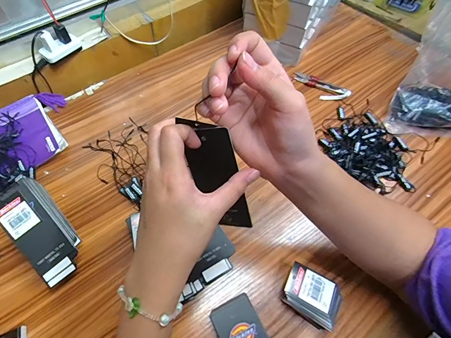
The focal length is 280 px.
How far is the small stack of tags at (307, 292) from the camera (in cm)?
33.5
